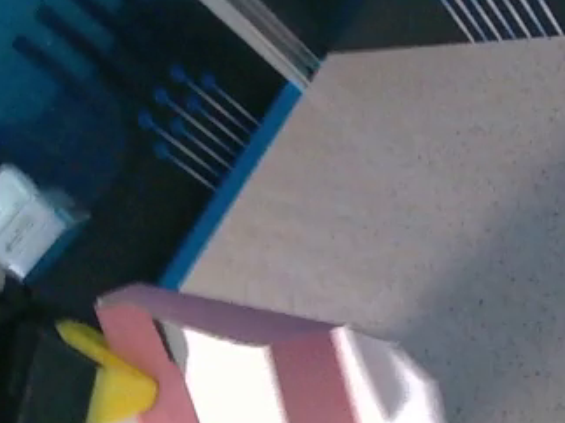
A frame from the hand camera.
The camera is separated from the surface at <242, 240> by 81 cm.
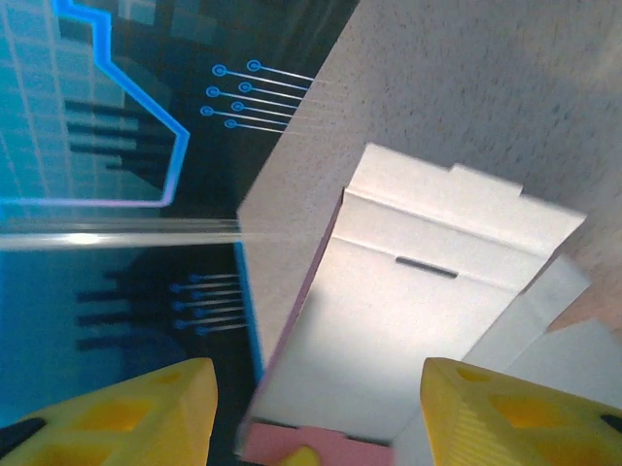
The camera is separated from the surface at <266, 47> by 45 cm.
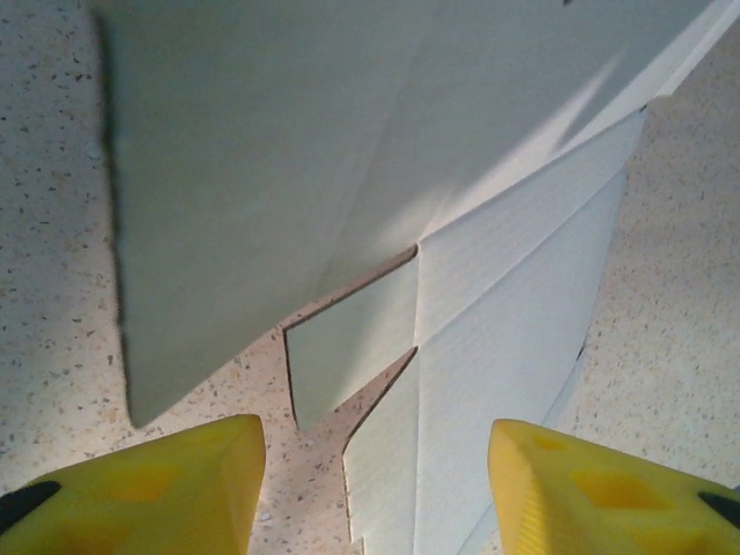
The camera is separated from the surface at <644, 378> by 34 cm.
